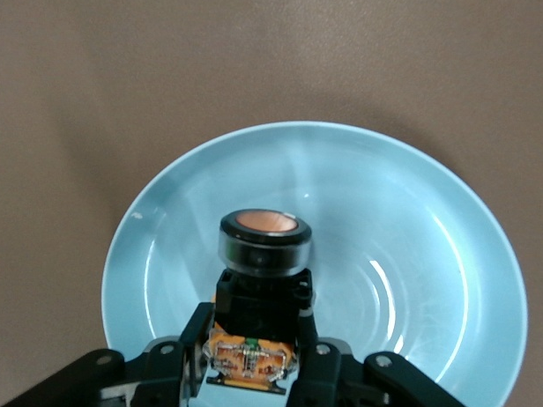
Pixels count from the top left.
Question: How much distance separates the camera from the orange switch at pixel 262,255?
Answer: Approx. 11.8 centimeters

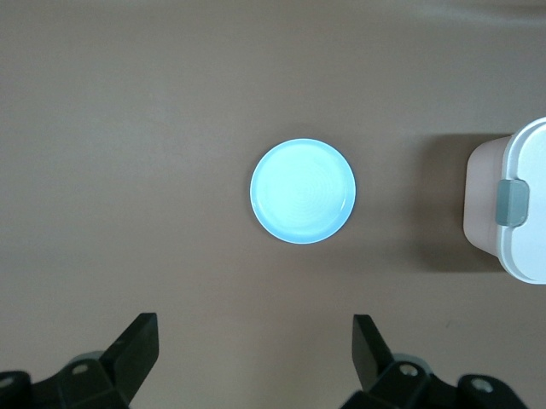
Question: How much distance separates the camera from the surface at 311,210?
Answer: Approx. 59.9 centimeters

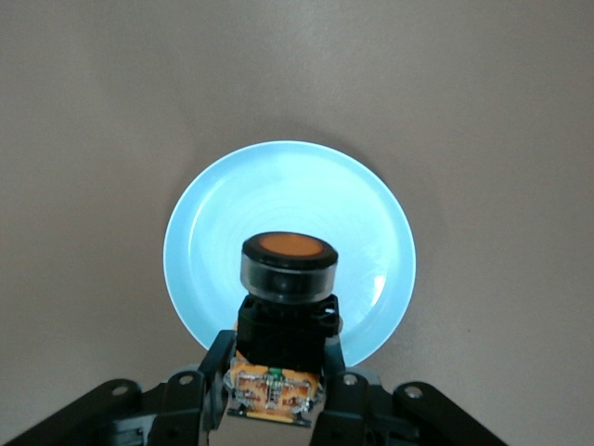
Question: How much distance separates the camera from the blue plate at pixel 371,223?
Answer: Approx. 26.6 centimeters

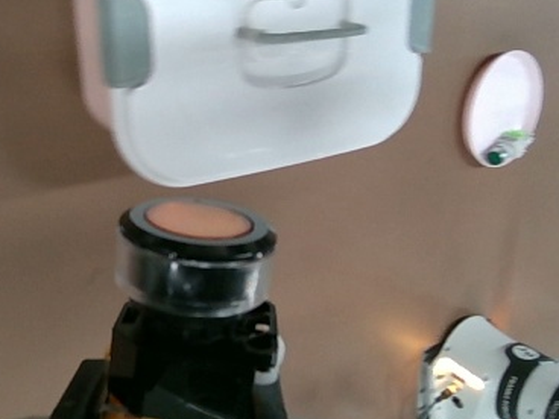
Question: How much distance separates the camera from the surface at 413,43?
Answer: Approx. 58.4 centimeters

